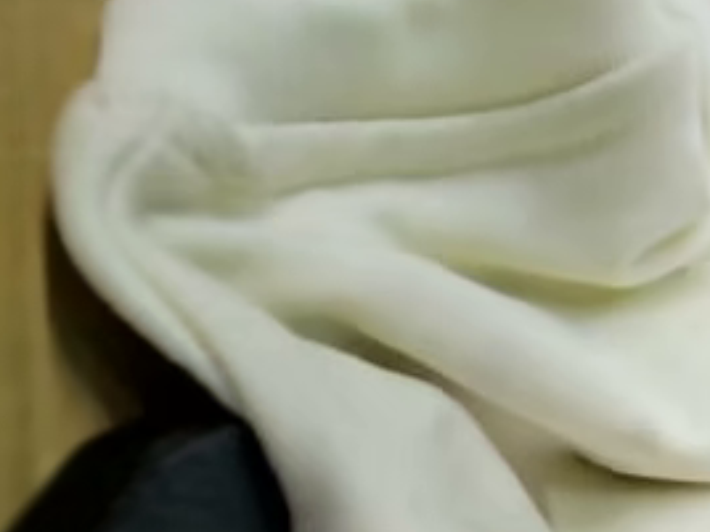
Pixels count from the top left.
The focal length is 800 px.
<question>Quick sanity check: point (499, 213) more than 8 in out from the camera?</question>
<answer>No</answer>
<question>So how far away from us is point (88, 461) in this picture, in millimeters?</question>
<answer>69 mm</answer>
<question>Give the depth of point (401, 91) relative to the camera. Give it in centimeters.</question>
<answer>10.6 cm</answer>
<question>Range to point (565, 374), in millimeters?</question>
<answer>102 mm</answer>
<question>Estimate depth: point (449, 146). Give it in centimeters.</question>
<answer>10.7 cm</answer>
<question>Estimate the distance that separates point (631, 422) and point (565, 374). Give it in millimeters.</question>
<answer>16 mm</answer>
